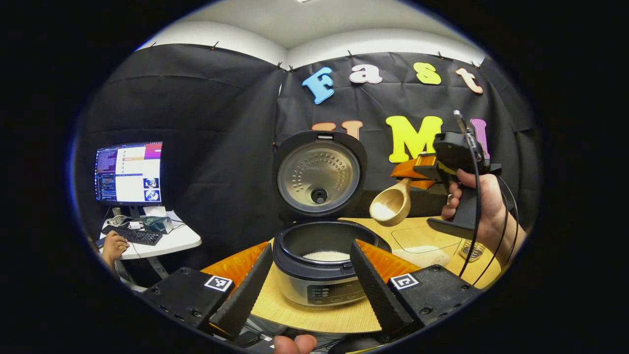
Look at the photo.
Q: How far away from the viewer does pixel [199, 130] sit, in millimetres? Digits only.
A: 653
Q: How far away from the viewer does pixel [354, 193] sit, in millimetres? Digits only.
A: 380
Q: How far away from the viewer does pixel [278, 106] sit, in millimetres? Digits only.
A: 1003
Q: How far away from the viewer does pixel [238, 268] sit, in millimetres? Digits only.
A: 84
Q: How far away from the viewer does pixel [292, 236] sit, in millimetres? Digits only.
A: 320
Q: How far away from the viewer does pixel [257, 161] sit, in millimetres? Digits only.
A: 934
